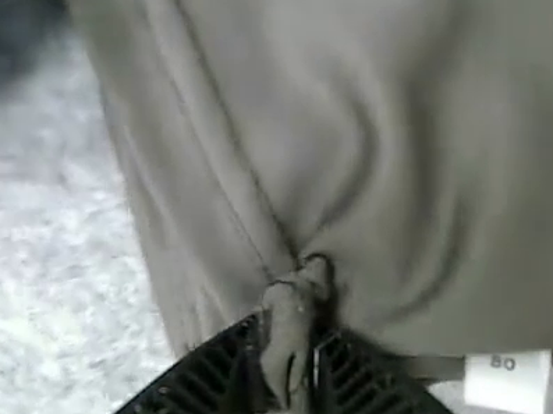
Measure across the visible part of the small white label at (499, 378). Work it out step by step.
Real span ≈ 1.8 cm
Opposite edges: (465, 375), (546, 384)
Span in pixels = √((546 - 465)² + (384 - 375)²) = 81 px
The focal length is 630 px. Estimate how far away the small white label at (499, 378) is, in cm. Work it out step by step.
Depth = focal length · real span / span in pixels = 630 · 1.8 / 81 = 14.0 cm
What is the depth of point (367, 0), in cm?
11.9
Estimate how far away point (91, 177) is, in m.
0.13
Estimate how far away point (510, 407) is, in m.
0.14
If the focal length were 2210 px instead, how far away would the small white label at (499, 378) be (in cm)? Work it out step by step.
Depth = focal length · real span / span in pixels = 2210 · 1.8 / 81 = 49.1 cm
